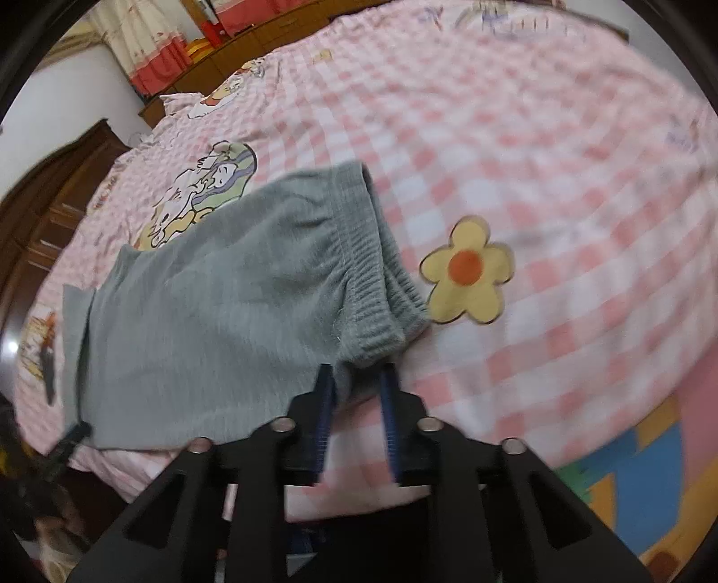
Prompt: Is the pants at 216,323 less than 40 cm from the camera?
Response: Yes

Prompt: distance camera pixel 387,123
Response: Around 20.3 cm

Prompt: Can you estimate how far the elastic waistband at 373,278 is from the pants at 216,323?
Response: Around 11.5 cm

Prompt: Calculate the distance from pixel 337,453 to pixel 354,213.
Response: Around 12.5 cm

Prompt: For this photo, is the elastic waistband at 373,278 or pixel 420,101 closer to the camera?
Response: The elastic waistband at 373,278

Prompt: How far back from the lens is pixel 381,263?
Response: Around 12.6 cm

Prompt: Compute the depth of pixel 403,373 in camera coordinates.
Response: Around 12.9 cm

Prompt: Does the gap between the lens and pixel 549,239 exceed 20 cm?
Response: No

